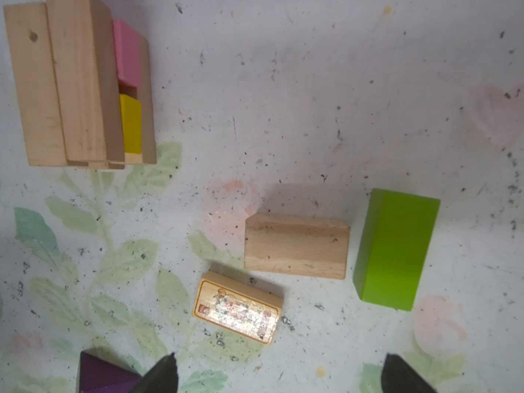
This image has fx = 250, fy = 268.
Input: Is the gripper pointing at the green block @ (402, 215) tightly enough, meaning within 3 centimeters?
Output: No.
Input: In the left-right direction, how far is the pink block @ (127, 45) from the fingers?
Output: Left: 8 centimeters.
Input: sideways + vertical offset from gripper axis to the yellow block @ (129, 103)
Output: Left: 9 centimeters and up: 8 centimeters.
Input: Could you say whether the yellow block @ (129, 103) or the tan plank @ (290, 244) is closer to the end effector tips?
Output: The tan plank.
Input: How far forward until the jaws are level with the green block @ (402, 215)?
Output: 6 centimeters.
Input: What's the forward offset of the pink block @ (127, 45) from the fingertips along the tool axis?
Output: 11 centimeters.
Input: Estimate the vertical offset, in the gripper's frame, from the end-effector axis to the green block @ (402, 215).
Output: Up: 3 centimeters.
